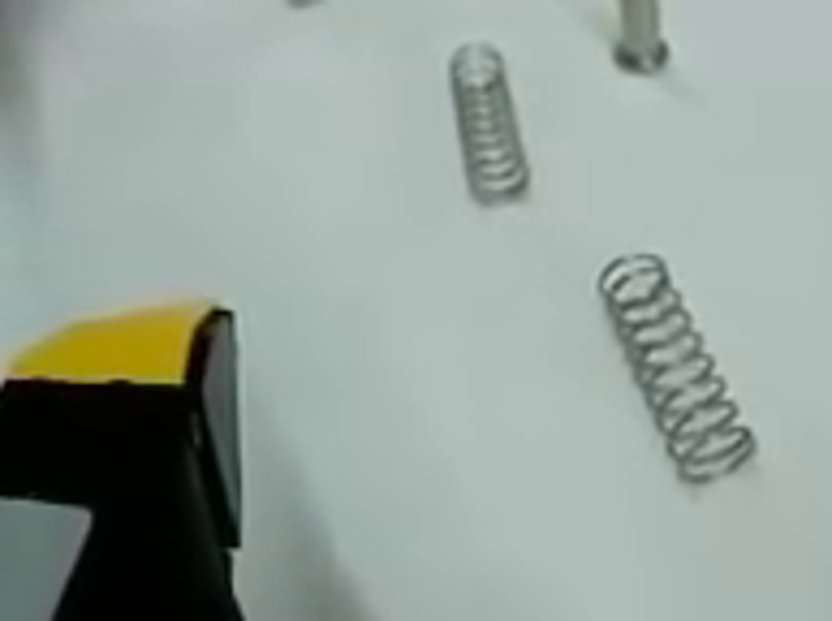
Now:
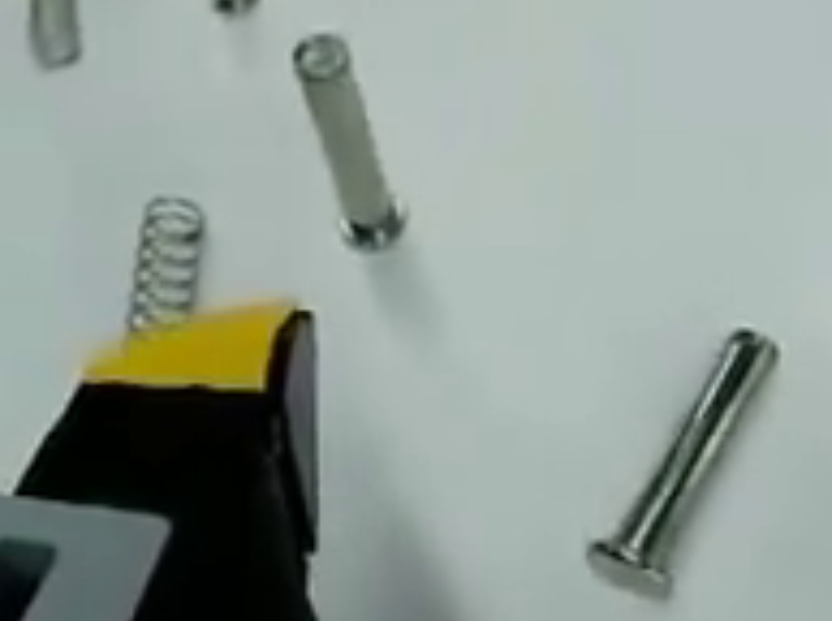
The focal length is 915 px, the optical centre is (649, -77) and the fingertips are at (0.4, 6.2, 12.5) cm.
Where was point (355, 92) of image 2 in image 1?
out of view
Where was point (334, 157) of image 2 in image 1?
out of view
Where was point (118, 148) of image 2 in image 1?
[381, 57]
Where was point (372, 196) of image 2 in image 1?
[648, 26]
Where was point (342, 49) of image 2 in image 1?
out of view
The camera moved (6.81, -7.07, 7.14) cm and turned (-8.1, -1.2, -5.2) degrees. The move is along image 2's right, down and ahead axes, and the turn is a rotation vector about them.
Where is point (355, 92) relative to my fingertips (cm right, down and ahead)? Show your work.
In image 1: out of view, so can't triangulate
Depth ≈ 18.0 cm
Right of the camera ≈ -6.1 cm
Down from the camera ≈ 3.5 cm
Offset = (right, down, depth) - fingertips = (-6.1, 3.5, 18.0) - (0.4, 6.2, 12.5) = (-6.5, -2.7, 5.5) cm
Between the fingers? no
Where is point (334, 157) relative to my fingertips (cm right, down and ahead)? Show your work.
In image 1: out of view, so can't triangulate
Depth ≈ 18.6 cm
Right of the camera ≈ -6.9 cm
Down from the camera ≈ 5.1 cm
Offset = (right, down, depth) - fingertips = (-6.9, 5.1, 18.6) - (0.4, 6.2, 12.5) = (-7.3, -1.1, 6.1) cm
Between the fingers? no
